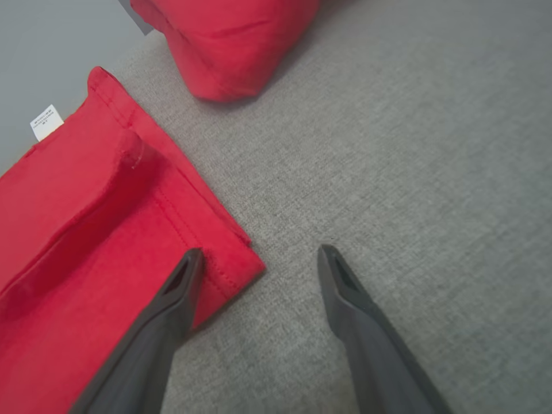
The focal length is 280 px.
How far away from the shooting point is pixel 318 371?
86 millimetres

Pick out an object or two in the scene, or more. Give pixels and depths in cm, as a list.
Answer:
- garment (62, 252): 12.0 cm

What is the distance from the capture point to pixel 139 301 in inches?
4.28

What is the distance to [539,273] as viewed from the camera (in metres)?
0.081

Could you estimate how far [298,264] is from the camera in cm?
10.4

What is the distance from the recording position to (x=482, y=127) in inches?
4.20

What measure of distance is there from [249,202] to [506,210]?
0.293 ft

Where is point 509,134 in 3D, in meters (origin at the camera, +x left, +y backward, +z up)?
(-0.080, -0.103, 0.025)

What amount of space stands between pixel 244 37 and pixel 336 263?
4.41 inches

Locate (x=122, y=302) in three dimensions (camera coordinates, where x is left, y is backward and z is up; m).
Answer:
(0.064, -0.111, -0.039)

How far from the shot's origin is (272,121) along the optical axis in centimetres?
14.2

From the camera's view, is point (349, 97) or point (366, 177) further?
point (349, 97)

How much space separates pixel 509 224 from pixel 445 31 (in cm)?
9.5

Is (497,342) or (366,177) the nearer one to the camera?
(497,342)

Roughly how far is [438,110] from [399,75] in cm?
2.6

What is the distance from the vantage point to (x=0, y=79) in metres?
0.478

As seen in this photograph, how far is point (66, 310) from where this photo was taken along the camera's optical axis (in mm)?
117

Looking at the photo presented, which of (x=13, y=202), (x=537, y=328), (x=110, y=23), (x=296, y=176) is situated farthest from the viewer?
(x=110, y=23)
